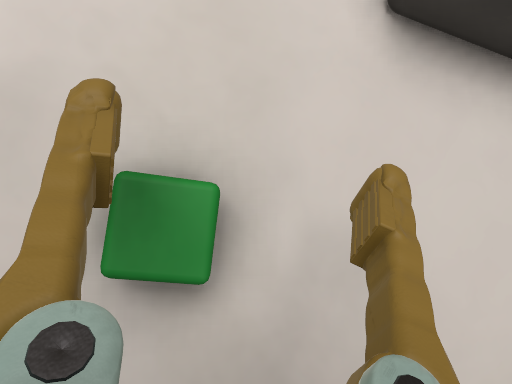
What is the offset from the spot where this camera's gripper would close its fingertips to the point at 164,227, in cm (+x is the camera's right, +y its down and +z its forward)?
(-3.9, 3.2, 1.6)

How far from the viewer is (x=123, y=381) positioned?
6.82 inches

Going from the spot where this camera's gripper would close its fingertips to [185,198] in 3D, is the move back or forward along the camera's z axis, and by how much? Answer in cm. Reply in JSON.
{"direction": "forward", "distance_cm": 1.9}

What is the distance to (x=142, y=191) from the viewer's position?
0.492ft

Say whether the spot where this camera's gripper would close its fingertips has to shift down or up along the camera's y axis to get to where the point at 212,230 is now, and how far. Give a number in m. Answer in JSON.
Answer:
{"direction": "down", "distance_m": 0.034}

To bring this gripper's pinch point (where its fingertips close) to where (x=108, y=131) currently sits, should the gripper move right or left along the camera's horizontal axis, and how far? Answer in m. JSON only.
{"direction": "left", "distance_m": 0.042}

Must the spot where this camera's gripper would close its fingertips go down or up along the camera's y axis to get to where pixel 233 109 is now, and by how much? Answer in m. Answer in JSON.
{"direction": "up", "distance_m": 0.035}

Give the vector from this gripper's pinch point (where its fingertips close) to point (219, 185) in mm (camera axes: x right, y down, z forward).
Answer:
(-19, 12, 58)

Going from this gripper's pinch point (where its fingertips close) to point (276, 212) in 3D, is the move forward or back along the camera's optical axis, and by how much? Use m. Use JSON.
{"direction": "forward", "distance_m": 0.064}

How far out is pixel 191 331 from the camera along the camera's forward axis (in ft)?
0.60

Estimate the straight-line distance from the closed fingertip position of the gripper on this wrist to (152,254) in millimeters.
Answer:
64

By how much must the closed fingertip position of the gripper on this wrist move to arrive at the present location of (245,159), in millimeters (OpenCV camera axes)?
(-4, -4, 63)

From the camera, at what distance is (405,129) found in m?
0.22

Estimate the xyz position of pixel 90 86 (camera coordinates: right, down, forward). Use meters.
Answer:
(-0.054, -0.035, 0.107)

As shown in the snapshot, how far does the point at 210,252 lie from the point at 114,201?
1.95 inches

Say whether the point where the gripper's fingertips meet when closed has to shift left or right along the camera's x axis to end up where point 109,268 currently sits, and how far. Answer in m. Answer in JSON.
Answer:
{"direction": "left", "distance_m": 0.062}

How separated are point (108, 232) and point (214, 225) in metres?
0.05

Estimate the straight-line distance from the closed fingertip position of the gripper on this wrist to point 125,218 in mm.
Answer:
64

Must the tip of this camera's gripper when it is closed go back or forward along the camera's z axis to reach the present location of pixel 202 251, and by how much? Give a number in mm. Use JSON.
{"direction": "forward", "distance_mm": 18}

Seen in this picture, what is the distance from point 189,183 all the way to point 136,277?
49 mm
